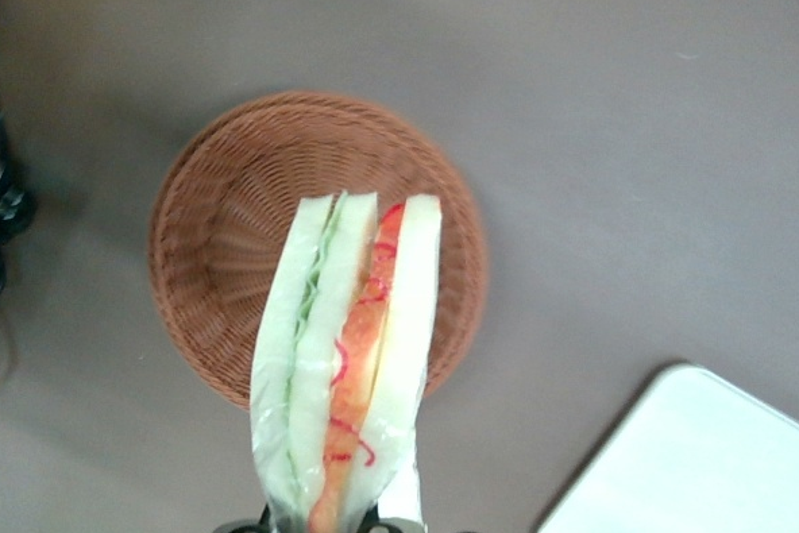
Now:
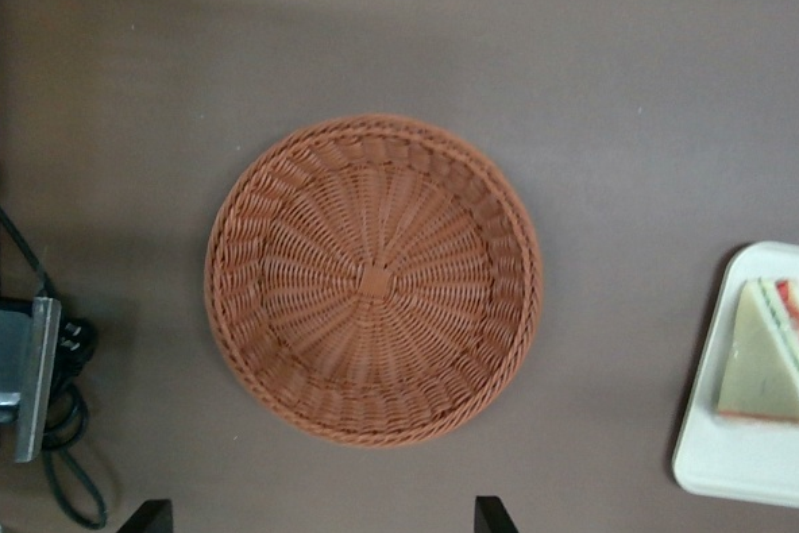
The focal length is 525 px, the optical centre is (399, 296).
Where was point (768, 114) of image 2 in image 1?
[754, 248]
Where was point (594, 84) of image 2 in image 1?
[603, 155]
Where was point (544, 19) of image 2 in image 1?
[580, 73]
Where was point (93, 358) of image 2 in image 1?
[26, 232]
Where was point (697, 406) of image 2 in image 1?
[580, 490]
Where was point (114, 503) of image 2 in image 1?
[4, 376]
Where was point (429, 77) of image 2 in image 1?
[447, 86]
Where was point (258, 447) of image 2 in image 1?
[159, 374]
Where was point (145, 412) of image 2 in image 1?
[61, 302]
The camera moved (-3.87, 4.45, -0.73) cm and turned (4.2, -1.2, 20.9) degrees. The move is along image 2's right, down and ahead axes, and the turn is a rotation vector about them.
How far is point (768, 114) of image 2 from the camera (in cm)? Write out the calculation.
Match in image 1: (754, 248)
Lens distortion: small
Without the rotation = (754, 248) rotated by (-4.2, 1.2, -20.9) degrees = (731, 160)
Disparity in y = 160 - 114 = 46 px
Pixels from centre = 160 - 296 = -136 px
Depth = (focal length * move down - pixels from centre * move ahead) / disparity = (525 * 4.45 - (-136) * (-0.73)) / 46 = (2336.25 - 99.28) / 46 = 2236.97 / 46 = 48.6 cm
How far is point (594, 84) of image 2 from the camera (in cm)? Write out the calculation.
Match in image 1: (603, 155)
Lens distortion: small
Without the rotation = (603, 155) rotated by (-4.2, 1.2, -20.9) degrees = (555, 130)
Disparity in y = 130 - 84 = 46 px
Pixels from centre = 130 - 296 = -166 px
Depth = (focal length * move down - pixels from centre * move ahead) / disparity = (525 * 4.45 - (-166) * (-0.73)) / 46 = (2336.25 - 121.18) / 46 = 2215.07 / 46 = 48.2 cm
